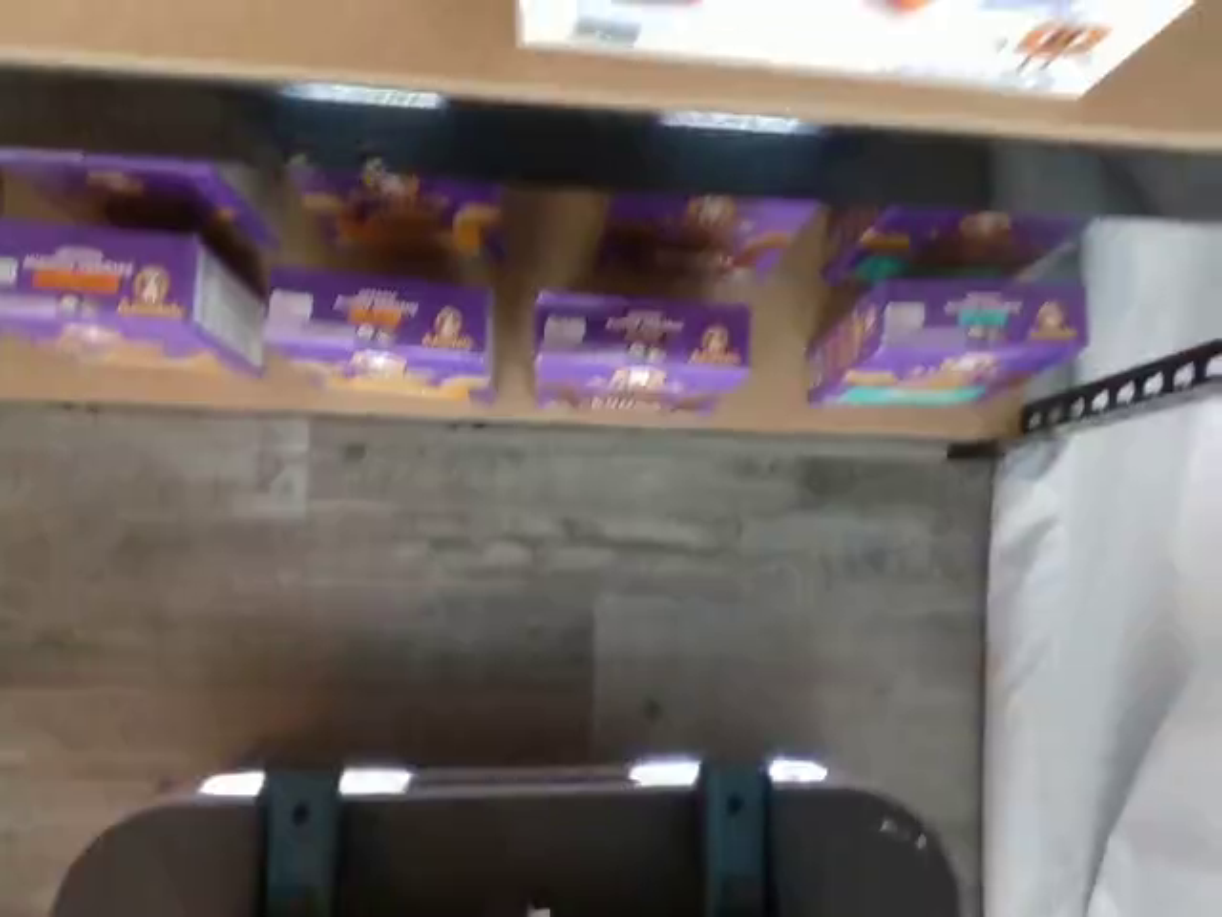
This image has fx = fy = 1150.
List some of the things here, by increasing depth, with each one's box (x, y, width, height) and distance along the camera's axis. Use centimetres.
black perforated metal bracket: [262, 772, 78, 145]; 61.9 cm
purple snack box: [0, 220, 263, 151]; 71.0 cm
purple snack box: [265, 267, 226, 134]; 72.1 cm
purple snack box: [537, 292, 213, 121]; 73.5 cm
black perforated metal bracket: [1022, 338, 200, 99]; 74.6 cm
purple snack box: [811, 281, 275, 124]; 75.4 cm
purple snack box: [0, 149, 277, 97]; 76.8 cm
purple snack box: [290, 160, 210, 98]; 82.5 cm
purple snack box: [600, 193, 217, 80]; 84.2 cm
purple snack box: [825, 206, 260, 77]; 87.1 cm
white sheet: [985, 222, 237, 695]; 98.3 cm

